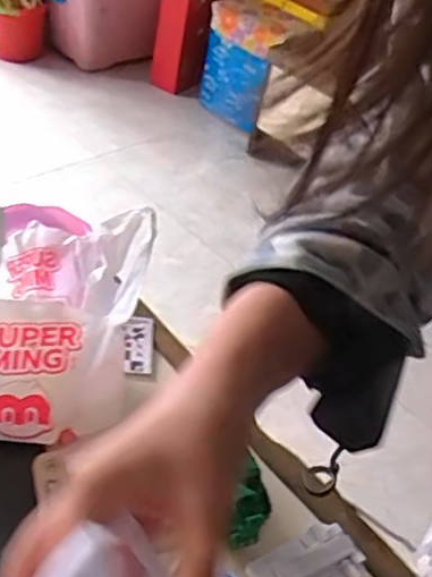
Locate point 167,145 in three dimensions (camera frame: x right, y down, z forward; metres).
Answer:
(-0.152, -0.422, 2.007)

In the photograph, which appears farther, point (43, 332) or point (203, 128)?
point (203, 128)

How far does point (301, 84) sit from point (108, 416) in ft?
4.862

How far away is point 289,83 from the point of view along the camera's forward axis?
1.948 metres

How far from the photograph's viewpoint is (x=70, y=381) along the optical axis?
685 mm

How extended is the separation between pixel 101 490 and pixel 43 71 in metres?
2.225

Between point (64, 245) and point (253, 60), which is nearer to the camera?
point (64, 245)

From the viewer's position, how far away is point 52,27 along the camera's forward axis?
2272 mm

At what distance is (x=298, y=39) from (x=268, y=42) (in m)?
0.085

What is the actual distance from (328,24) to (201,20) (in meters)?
0.416

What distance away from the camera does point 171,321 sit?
1.473 m

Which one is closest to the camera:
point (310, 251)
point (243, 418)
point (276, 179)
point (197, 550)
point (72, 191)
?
point (197, 550)

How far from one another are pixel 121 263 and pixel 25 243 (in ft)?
0.374

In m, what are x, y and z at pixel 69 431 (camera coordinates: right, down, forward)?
(-0.159, 0.156, 0.693)

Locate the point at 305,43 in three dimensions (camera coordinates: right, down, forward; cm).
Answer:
(24.8, -69.9, 201.8)

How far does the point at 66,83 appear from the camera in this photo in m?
2.205

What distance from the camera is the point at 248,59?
82.41 inches

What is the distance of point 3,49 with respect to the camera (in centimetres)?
224.7

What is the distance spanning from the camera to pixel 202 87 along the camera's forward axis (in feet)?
7.217

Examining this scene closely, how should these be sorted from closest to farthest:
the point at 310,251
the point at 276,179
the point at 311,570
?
the point at 310,251, the point at 311,570, the point at 276,179

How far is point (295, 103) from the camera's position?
77.52 inches

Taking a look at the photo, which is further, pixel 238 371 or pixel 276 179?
pixel 276 179

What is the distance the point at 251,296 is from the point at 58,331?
0.401 meters
